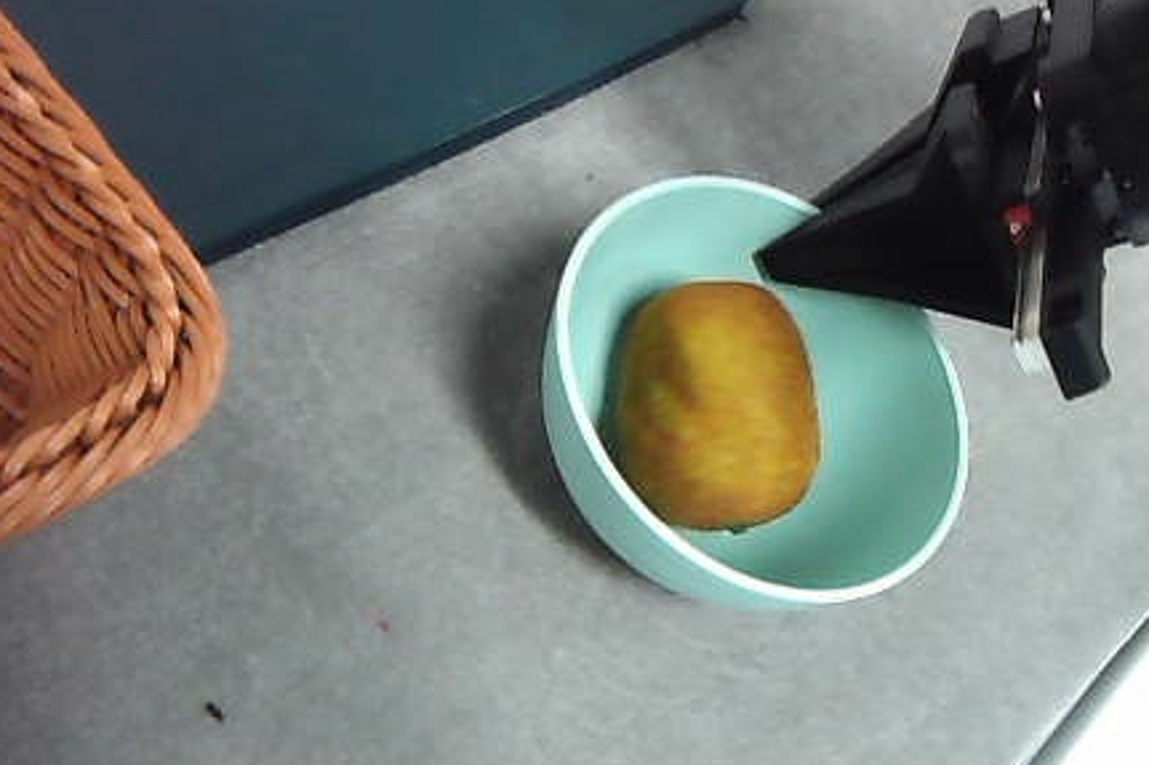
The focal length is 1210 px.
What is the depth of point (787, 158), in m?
0.421
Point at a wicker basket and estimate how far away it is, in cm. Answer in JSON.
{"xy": [11, 283], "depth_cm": 26.5}
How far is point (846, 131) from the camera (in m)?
0.438
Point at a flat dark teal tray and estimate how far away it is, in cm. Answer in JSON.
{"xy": [305, 38], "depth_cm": 34.9}
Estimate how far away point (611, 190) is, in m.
0.383
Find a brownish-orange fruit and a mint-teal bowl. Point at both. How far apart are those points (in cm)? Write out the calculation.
Brownish-orange fruit: at (718, 409), depth ≈ 31.5 cm
Mint-teal bowl: at (907, 478), depth ≈ 33.5 cm
Offset in the image plane ≈ 5.5 cm
Depth offset = 33.5 - 31.5 = 2.0 cm
Distance = sqrt(offset in the image plane^2 + depth offset^2) = sqrt(5.5^2 + 2.0^2) = 5.9 cm
